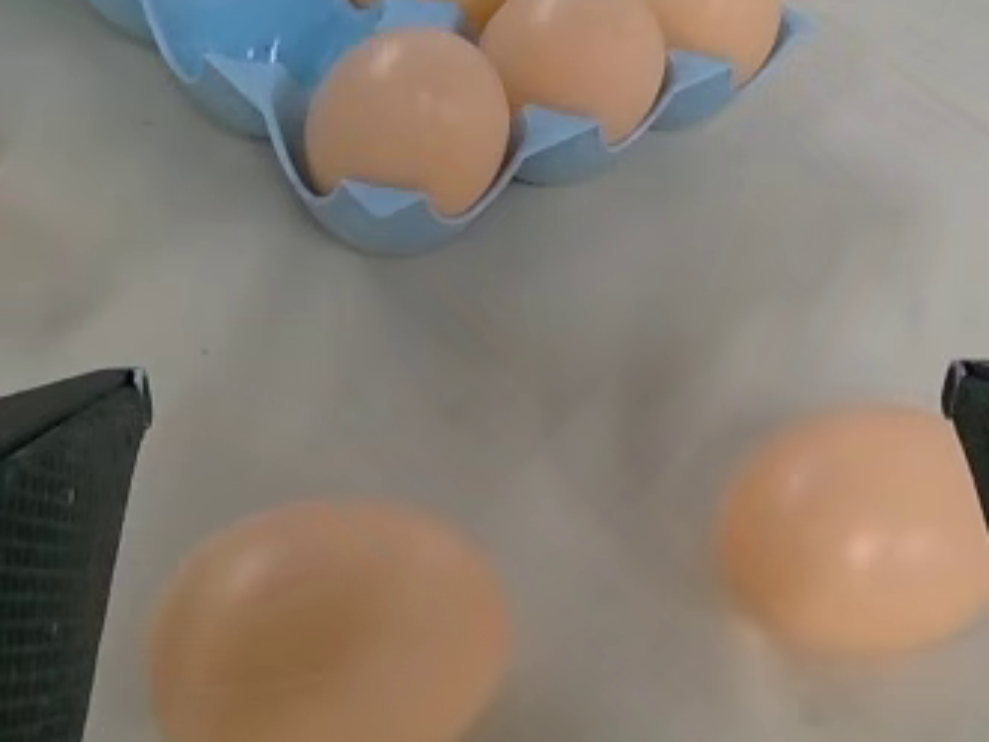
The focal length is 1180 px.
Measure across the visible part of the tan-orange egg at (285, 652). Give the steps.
Physical size ≈ 5.2 cm
Opposite edges: (150, 652), (507, 652)
Size in the image = 507 - 150 = 357 px
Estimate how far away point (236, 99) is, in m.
0.249
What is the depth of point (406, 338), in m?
0.240
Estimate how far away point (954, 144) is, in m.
0.324
